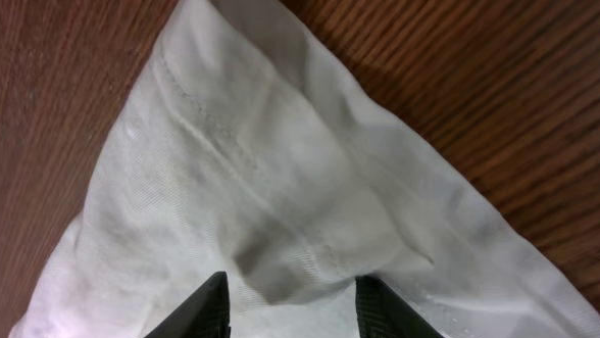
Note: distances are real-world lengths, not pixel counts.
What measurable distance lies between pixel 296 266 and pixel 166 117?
5.7 cm

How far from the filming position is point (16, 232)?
168 millimetres

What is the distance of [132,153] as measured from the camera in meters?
0.103

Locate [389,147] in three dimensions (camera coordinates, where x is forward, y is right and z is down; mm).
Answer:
(80, 22, -5)

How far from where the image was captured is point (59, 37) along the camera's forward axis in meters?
0.109

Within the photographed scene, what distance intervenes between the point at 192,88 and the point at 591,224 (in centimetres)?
9.8

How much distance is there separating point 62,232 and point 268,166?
12.3 centimetres

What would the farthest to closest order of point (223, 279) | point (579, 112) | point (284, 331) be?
point (284, 331) → point (223, 279) → point (579, 112)

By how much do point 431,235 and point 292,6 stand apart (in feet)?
0.215

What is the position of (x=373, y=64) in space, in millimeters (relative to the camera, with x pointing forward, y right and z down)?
(75, 17, -24)

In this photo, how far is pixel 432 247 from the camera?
0.084m

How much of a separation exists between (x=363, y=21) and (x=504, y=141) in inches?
1.58

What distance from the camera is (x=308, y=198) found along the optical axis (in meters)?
0.090

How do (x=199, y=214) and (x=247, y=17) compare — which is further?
(x=199, y=214)

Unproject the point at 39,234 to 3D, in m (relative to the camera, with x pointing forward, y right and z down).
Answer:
(0.160, -0.127, 0.032)

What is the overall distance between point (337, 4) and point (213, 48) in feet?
0.105

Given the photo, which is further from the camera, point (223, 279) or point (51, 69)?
point (51, 69)

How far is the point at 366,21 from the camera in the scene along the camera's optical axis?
7.3 centimetres

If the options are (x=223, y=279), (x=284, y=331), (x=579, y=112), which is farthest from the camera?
(x=284, y=331)

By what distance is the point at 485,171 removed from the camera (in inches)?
2.92

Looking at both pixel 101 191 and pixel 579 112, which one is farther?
pixel 101 191

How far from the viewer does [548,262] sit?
2.94 inches

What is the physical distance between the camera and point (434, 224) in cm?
8.3
